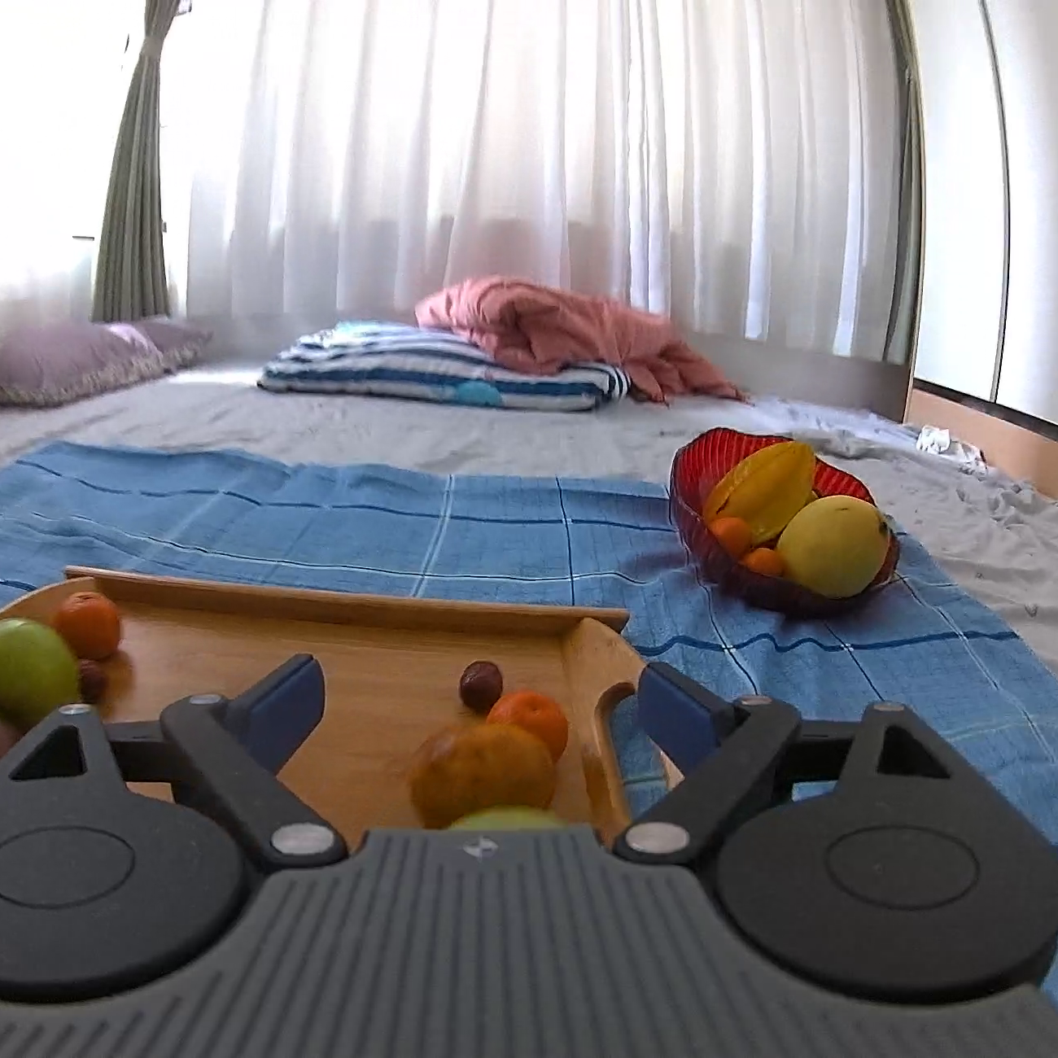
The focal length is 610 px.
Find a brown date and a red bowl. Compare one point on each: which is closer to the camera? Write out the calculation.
Brown date: pixel (481, 682), depth ≈ 29.3 cm
Red bowl: pixel (701, 487), depth ≈ 50.5 cm
Depths: 29.3 < 50.5
Closer to the camera: brown date
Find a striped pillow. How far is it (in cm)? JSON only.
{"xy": [441, 378], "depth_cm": 109.3}
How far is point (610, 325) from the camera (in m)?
1.220
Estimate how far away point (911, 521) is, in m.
0.611
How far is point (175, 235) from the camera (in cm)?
152.3
